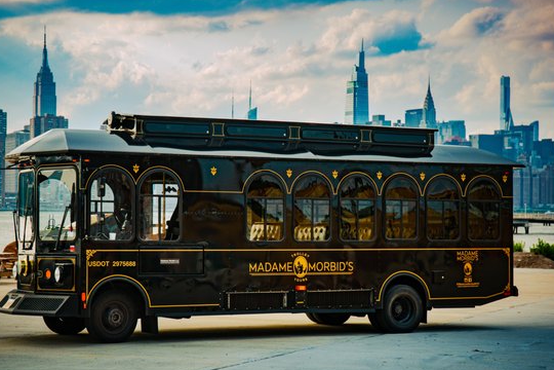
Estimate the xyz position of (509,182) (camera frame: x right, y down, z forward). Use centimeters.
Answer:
(412, -5, 2001)

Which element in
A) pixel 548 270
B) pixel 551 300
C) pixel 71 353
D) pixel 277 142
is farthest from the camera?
pixel 548 270

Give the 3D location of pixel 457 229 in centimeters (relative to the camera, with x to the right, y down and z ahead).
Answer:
(308, 76, 1930)

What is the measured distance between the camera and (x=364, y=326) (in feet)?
65.0

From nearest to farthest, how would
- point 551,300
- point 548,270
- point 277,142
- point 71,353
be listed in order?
1. point 71,353
2. point 277,142
3. point 551,300
4. point 548,270

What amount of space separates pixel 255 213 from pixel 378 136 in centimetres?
278

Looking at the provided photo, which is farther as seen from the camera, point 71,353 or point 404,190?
point 404,190

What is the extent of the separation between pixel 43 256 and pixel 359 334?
17.3 ft

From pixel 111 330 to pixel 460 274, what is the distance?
6.30m

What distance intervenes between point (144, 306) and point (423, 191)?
5.40m

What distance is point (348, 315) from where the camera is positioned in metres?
19.2

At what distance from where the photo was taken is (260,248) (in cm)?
1739

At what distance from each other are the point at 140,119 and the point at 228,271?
2647mm

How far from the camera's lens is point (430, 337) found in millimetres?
17554

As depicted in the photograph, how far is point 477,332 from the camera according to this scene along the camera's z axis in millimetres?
18485

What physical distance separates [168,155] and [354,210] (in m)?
3.42

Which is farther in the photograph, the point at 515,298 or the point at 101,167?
the point at 515,298

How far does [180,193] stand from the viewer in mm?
16799

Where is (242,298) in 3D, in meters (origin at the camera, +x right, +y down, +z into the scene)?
(-0.52, 1.73, 17.17)

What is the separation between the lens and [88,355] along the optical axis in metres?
14.6

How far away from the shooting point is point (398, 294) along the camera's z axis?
18472 mm

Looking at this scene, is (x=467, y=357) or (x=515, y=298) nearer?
(x=467, y=357)

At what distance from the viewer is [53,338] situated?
55.1ft
